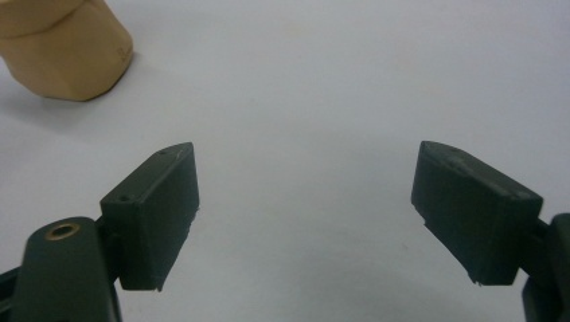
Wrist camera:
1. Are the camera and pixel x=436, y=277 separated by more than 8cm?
yes
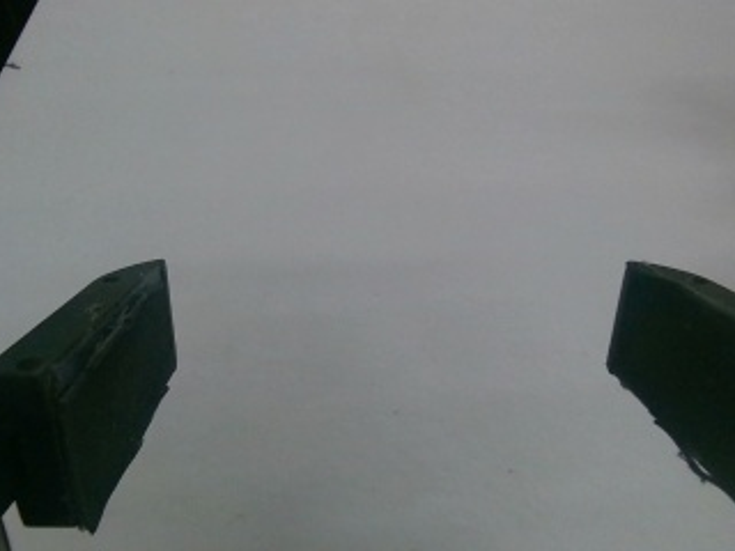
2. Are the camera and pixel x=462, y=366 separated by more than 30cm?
no
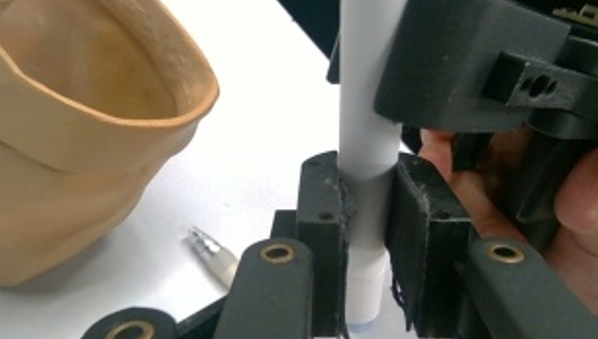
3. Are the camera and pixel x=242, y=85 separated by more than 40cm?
no
